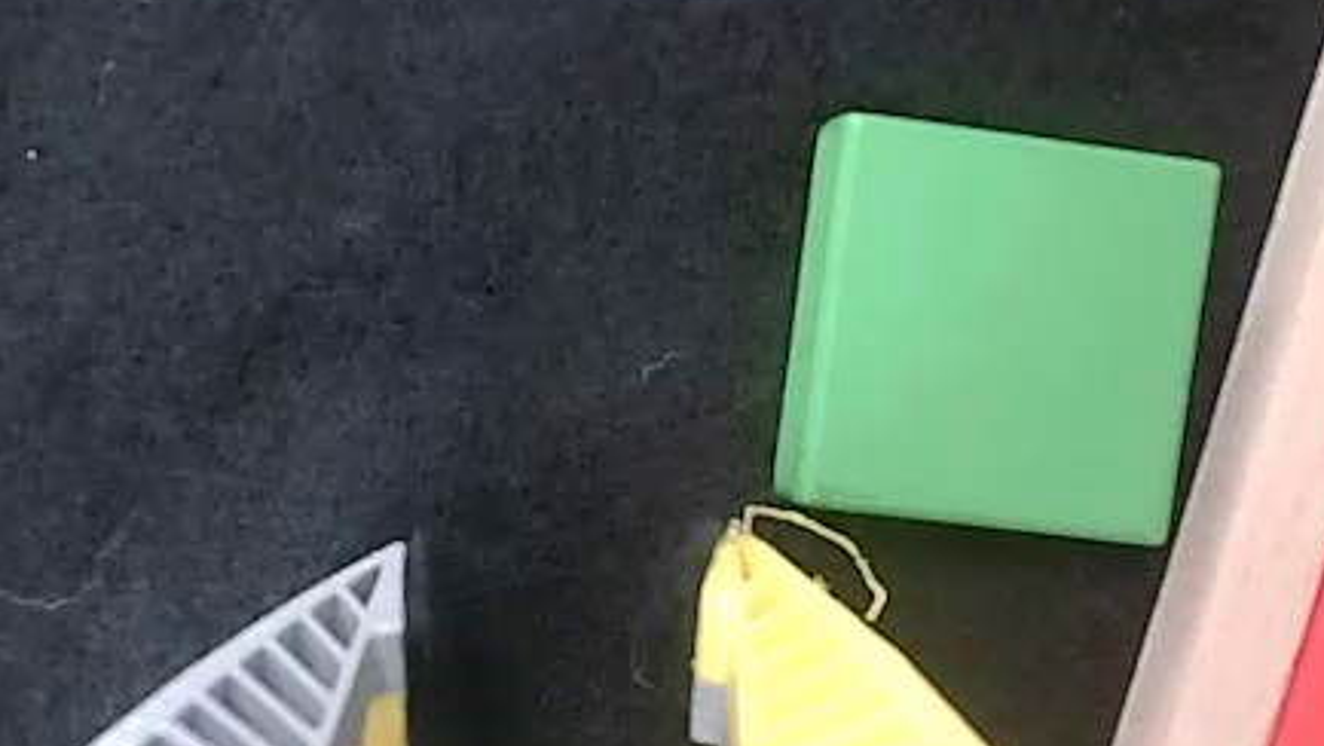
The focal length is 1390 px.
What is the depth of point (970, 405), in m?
0.122
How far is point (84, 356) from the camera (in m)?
0.125
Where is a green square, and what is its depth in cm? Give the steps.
Pixel: (998, 322)
Opposite edges: (800, 304), (1194, 358)
Size in the image = sqrt((1194 - 800)**2 + (358 - 304)**2) = 398 px
Physical size ~ 3.5 cm
Depth = focal length * physical size / size in the image = 1390 * 3.5 / 398 = 12.2 cm
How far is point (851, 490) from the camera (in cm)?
12.2
